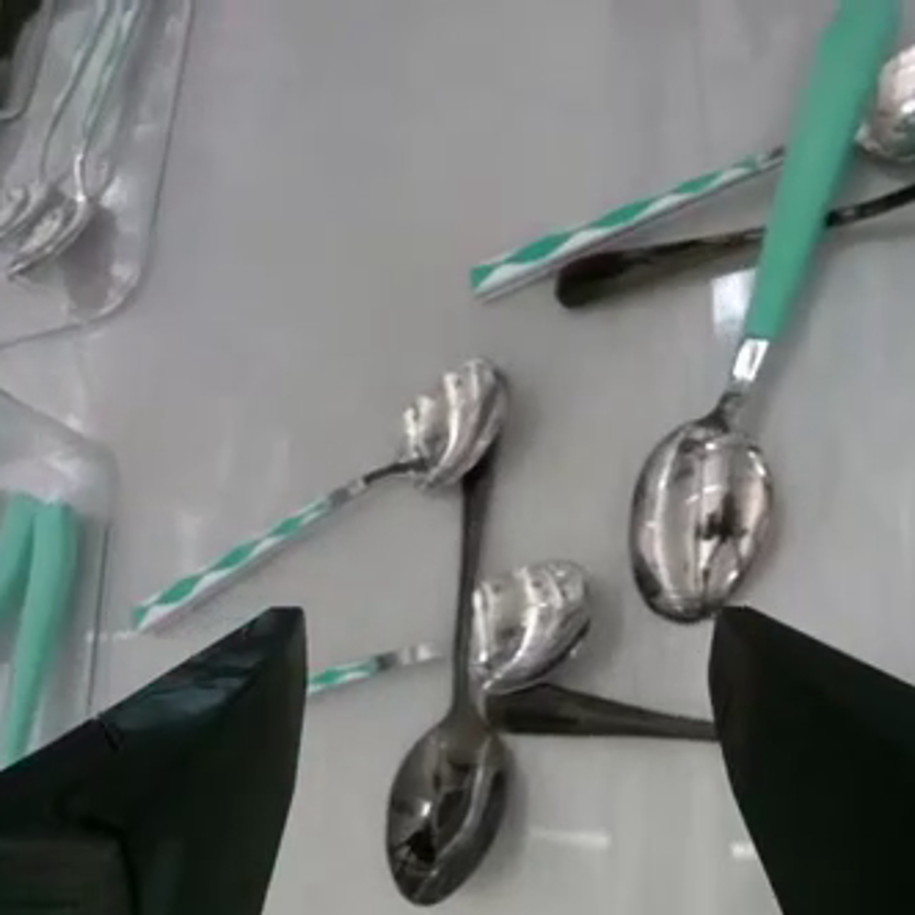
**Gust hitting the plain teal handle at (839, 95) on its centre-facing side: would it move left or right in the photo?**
right

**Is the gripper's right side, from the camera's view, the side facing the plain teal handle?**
yes

